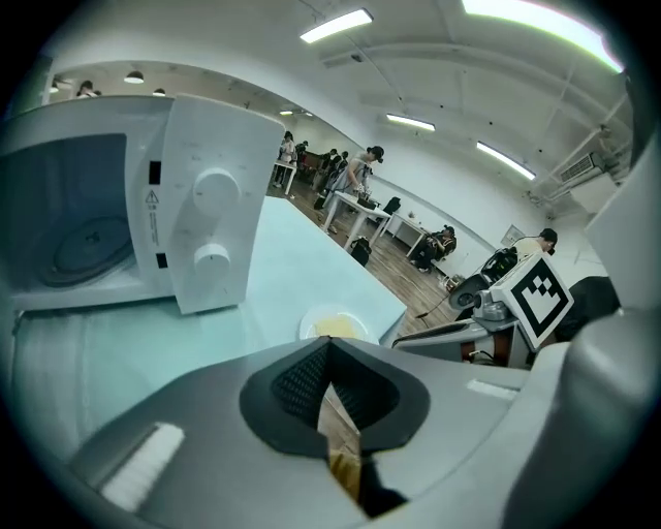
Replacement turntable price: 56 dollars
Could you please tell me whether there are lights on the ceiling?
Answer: Yes, there are several lit lights on the ceiling.
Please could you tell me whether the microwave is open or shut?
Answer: The microwave is open.
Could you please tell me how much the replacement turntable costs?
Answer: The replacement turntable costs 56 dollars.
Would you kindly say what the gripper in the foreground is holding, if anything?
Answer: The gripper doesn't appear to be holding anything.
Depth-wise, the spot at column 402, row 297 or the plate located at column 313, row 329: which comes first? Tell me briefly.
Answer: Looks like the plate located at column 313, row 329.
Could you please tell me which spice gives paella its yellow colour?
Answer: Saffron
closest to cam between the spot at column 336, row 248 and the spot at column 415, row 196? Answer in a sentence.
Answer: The spot at column 336, row 248 is closest.
